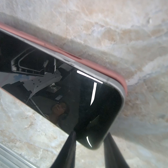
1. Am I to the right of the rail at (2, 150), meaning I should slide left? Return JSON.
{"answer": true}
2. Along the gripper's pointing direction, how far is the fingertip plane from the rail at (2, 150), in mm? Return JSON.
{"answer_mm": 74}
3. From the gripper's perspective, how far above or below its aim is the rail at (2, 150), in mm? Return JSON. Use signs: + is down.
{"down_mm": 149}
